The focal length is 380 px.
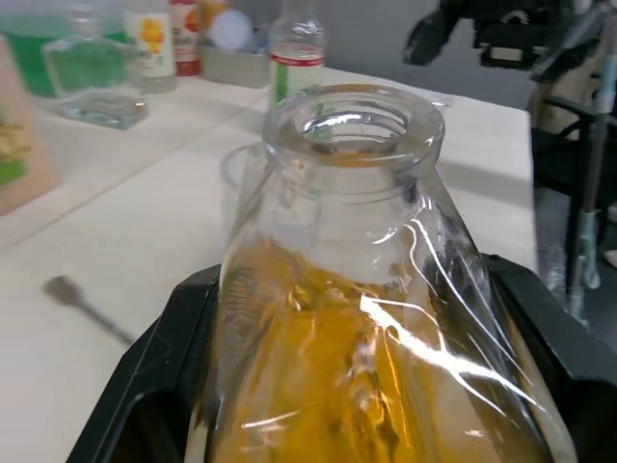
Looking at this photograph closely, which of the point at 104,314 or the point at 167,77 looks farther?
the point at 167,77

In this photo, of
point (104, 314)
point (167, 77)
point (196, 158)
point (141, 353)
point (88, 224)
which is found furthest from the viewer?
point (167, 77)

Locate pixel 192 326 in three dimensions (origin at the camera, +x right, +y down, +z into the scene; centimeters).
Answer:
(-2.0, 1.7, 6.6)

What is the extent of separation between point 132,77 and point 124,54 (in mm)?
25

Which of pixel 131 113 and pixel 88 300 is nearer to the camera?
pixel 88 300

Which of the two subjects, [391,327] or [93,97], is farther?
[93,97]

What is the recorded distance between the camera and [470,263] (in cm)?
7.7

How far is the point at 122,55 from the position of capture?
1.390 ft

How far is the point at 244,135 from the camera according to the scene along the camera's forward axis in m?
0.476

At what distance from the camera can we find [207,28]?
63.9 cm

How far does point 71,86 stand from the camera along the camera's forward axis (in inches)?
16.92

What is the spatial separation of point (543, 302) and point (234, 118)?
496 millimetres

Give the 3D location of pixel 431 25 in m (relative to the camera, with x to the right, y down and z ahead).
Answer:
(0.083, -0.137, 0.252)

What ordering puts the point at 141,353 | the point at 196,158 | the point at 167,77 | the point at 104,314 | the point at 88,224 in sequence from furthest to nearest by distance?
the point at 167,77
the point at 196,158
the point at 88,224
the point at 104,314
the point at 141,353

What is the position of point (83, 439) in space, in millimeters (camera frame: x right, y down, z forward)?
(-33, 31, 56)

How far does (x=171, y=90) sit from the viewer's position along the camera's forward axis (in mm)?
555

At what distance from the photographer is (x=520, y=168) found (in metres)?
0.479

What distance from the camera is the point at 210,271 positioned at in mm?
81

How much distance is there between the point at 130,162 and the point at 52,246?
0.137 metres

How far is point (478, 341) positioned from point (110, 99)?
1.571ft

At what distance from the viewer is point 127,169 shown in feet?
1.300

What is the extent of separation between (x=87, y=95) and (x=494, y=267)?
1.599 feet

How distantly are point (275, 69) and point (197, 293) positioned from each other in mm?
402
